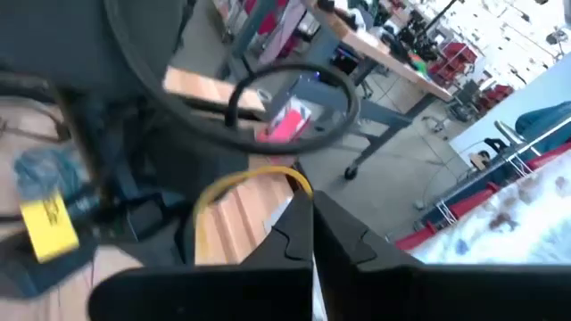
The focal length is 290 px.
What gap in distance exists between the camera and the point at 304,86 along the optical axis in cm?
131.8

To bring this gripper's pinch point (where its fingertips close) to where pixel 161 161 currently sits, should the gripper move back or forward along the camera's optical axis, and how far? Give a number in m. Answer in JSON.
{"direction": "forward", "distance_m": 0.063}

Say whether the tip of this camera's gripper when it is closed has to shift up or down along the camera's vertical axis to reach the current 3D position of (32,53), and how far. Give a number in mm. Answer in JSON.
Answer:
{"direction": "up", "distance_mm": 54}

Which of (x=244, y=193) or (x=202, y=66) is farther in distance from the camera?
(x=202, y=66)

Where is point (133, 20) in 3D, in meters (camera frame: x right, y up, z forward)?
(-0.056, 0.051, 0.106)

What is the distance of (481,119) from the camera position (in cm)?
410.2

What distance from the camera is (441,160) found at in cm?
423.0

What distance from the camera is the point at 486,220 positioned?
104.7 cm

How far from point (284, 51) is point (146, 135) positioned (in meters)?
3.05

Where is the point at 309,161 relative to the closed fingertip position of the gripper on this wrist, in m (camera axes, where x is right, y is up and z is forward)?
(0.175, 0.000, 2.141)

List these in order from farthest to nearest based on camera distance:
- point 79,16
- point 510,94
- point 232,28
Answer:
point 510,94, point 232,28, point 79,16

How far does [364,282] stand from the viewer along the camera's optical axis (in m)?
0.06

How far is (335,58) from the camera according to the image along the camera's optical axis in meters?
3.07

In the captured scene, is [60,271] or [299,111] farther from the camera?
[299,111]

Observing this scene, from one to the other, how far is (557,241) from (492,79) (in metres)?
4.03

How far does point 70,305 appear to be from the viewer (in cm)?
29.3

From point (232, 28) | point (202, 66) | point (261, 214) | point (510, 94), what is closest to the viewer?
point (261, 214)

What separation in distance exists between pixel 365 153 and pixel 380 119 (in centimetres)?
47.8

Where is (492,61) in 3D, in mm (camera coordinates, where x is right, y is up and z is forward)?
(2883, 1351, 3998)

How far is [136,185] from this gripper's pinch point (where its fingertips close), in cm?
11.6

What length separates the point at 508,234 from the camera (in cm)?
98.1

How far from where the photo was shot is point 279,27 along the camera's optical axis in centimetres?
274.3

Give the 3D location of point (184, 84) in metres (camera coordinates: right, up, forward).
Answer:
(-0.217, 0.162, 0.625)

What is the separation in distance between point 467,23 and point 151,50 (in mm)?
5165

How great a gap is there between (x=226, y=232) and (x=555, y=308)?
451mm

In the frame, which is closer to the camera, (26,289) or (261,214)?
(26,289)

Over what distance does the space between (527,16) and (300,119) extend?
4.79m
